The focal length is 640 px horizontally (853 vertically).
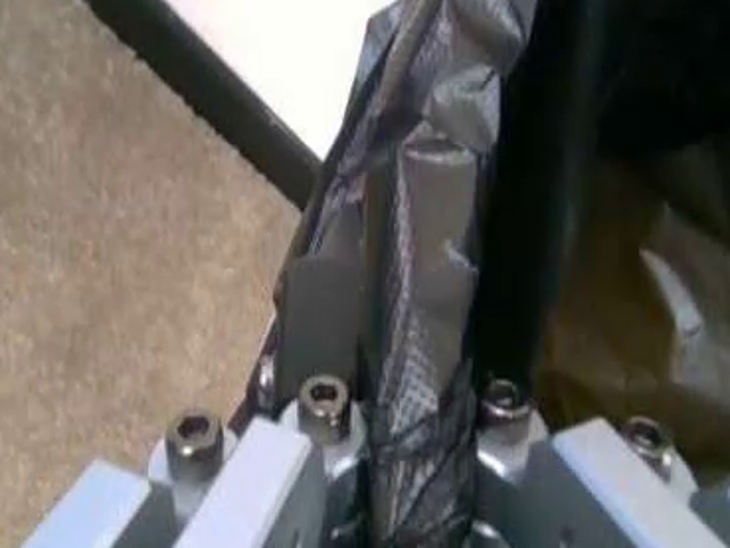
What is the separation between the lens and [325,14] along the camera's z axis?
0.448 meters

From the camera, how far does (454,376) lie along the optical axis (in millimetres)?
95

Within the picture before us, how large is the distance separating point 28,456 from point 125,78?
215 millimetres

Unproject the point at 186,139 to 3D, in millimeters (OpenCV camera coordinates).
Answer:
(-143, -81, 506)

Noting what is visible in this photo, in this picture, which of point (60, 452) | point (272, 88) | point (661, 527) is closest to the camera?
point (661, 527)

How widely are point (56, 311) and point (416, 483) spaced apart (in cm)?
38.1

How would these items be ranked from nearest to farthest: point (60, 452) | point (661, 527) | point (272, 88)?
point (661, 527) → point (60, 452) → point (272, 88)

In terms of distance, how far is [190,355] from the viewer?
0.484m

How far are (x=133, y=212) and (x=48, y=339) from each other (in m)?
0.094

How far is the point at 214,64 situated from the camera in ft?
1.616

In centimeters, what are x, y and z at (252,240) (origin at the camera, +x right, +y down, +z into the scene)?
(-9.6, -2.1, 54.5)

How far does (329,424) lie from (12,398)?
1.180 ft

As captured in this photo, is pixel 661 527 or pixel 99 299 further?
pixel 99 299

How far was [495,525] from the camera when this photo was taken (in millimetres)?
96

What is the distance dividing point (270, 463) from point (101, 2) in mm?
447

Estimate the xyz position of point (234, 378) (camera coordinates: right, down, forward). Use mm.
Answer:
(-105, 63, 512)

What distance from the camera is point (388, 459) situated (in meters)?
0.092

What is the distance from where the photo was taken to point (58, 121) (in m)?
0.428

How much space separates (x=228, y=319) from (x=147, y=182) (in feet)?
0.340

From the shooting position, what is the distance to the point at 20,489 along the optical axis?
1.247 ft

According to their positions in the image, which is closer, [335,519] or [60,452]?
[335,519]

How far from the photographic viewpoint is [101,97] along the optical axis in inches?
17.91
